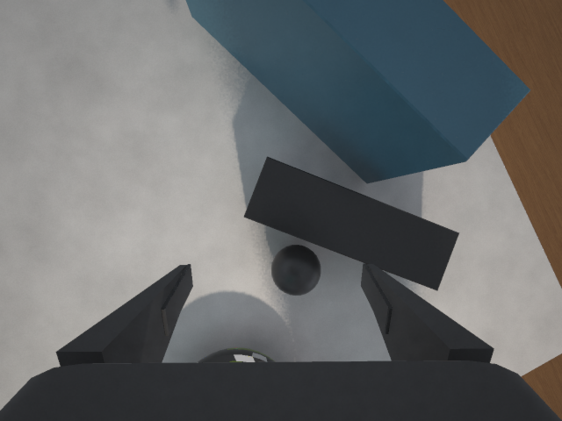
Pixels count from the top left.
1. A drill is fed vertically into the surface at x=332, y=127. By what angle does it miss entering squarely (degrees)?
90°.
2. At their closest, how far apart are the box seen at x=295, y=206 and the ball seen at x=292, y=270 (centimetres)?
0.6 cm.
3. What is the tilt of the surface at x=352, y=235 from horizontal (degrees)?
0°.
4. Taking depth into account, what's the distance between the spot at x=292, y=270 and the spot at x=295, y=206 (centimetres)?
4.8 cm.
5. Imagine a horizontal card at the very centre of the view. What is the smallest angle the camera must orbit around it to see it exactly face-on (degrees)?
4°.
